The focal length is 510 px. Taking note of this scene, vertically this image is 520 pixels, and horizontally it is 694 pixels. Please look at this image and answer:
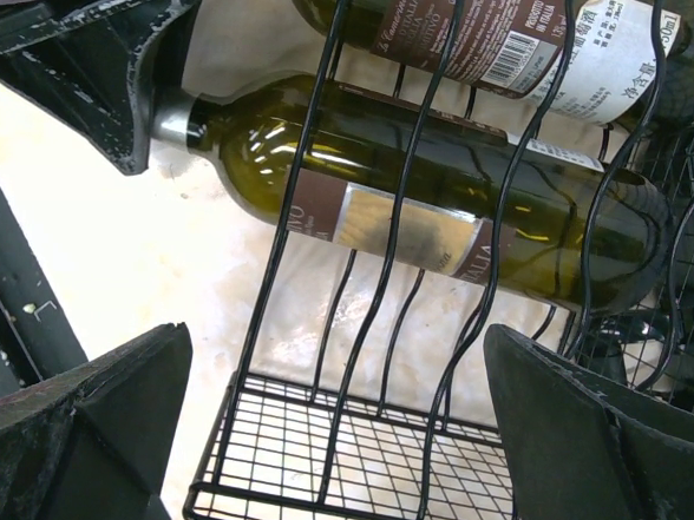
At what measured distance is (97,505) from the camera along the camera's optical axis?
0.09m

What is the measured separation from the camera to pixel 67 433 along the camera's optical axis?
0.08m

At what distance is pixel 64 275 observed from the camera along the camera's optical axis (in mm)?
295

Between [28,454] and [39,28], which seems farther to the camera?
[39,28]

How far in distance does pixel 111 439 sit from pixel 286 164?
147 mm

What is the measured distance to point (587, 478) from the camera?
0.09m

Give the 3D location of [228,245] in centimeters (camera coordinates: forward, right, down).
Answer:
(30.1, -7.0, -0.8)

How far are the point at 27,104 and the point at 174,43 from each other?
11.5 cm

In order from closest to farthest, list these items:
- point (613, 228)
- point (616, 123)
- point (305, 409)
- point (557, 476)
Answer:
point (557, 476)
point (613, 228)
point (616, 123)
point (305, 409)

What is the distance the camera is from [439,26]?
0.22 meters

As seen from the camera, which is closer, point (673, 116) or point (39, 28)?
point (39, 28)

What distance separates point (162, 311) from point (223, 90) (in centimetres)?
13.4

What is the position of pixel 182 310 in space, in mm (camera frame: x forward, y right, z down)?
(304, -99, 30)

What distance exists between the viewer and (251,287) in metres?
0.31

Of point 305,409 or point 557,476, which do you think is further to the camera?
point 305,409

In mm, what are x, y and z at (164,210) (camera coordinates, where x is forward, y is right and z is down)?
(295, -106, -29)

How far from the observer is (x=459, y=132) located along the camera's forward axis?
0.750 feet

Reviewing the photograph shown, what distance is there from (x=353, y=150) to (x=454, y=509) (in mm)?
253

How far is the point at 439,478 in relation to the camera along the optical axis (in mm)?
332

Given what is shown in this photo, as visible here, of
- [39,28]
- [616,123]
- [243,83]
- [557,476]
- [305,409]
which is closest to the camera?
[557,476]

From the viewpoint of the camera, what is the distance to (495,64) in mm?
232

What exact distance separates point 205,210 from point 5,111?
0.397 feet

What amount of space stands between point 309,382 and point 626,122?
227 millimetres
